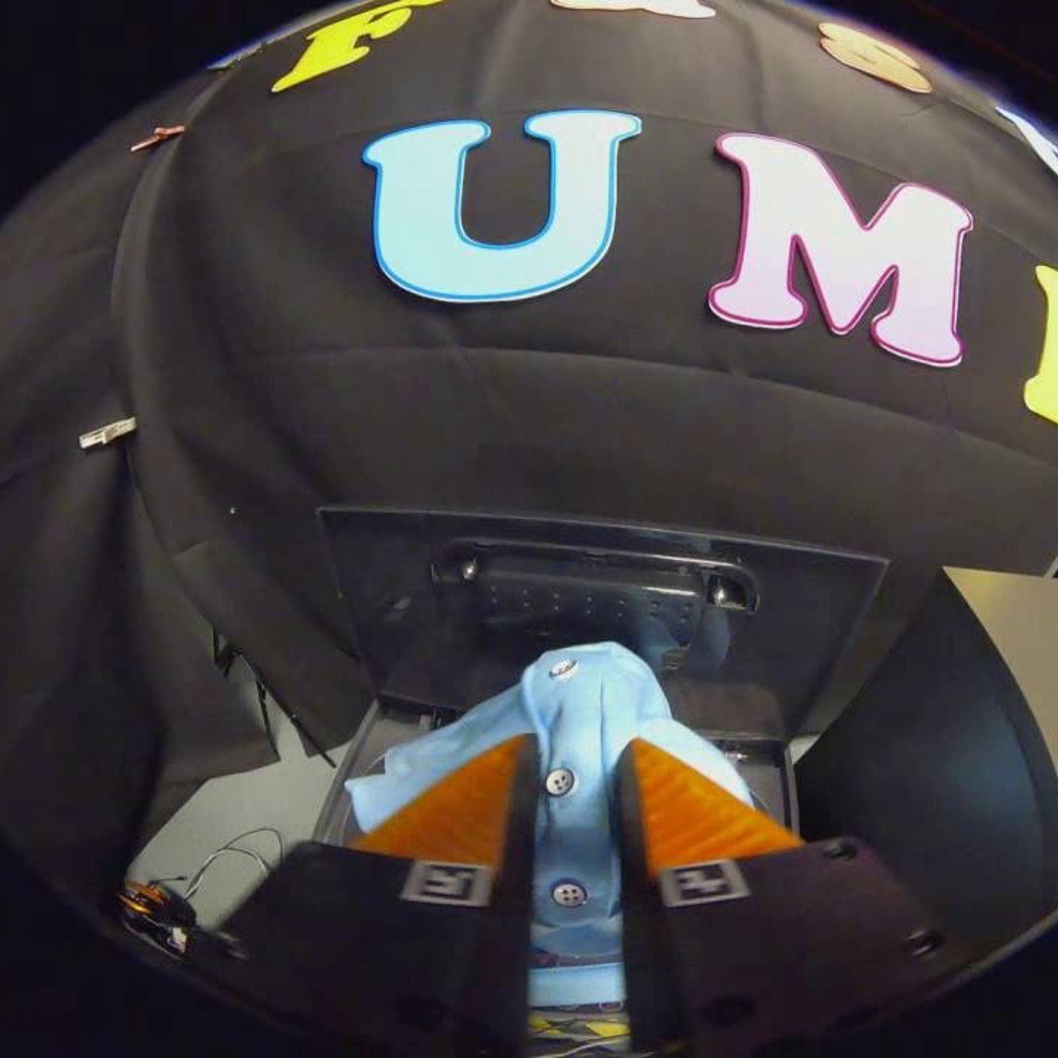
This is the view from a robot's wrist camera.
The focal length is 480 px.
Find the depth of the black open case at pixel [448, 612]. 0.304 metres
